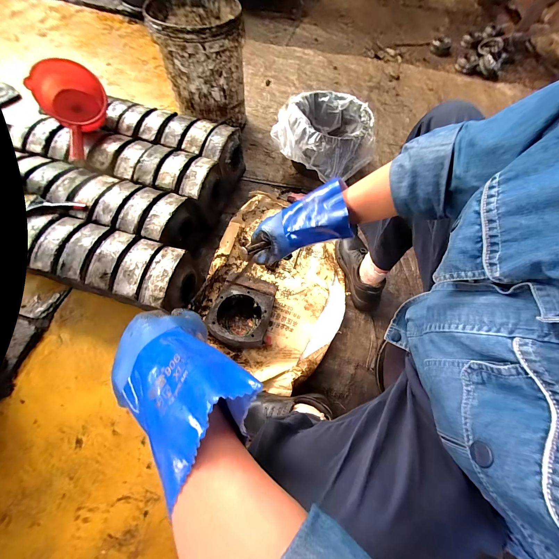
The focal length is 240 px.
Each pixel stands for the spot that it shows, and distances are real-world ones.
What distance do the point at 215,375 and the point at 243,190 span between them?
0.810m

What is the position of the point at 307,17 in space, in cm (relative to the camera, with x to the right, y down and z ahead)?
(13.1, -123.9, 114.8)

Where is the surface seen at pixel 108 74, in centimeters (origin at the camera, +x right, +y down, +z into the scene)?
(-74.7, -89.9, 106.2)

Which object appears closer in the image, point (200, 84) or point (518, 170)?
point (518, 170)

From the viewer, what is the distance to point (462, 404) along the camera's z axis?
0.650 feet

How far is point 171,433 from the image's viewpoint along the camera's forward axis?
171 millimetres

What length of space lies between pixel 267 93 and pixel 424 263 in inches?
39.99

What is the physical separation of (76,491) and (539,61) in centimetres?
224.6

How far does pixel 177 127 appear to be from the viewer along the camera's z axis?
0.748 meters

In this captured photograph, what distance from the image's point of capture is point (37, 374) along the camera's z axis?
23.72 inches

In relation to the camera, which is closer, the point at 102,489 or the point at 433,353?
the point at 433,353

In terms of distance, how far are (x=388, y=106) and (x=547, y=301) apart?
1170 mm

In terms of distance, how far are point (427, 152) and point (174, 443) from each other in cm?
39.6

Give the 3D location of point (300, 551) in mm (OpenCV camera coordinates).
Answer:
(12, 154, 137)

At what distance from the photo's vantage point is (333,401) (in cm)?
63.8

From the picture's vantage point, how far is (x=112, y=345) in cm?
64.8

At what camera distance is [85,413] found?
22.96 inches

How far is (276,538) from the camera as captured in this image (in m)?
0.141

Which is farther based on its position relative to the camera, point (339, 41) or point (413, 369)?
point (339, 41)

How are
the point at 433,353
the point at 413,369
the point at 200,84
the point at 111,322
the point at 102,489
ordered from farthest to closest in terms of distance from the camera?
the point at 200,84, the point at 111,322, the point at 102,489, the point at 413,369, the point at 433,353

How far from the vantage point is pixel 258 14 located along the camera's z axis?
1178 mm

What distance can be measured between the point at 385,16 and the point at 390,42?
168 millimetres

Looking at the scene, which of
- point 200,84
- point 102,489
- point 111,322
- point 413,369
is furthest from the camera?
point 200,84
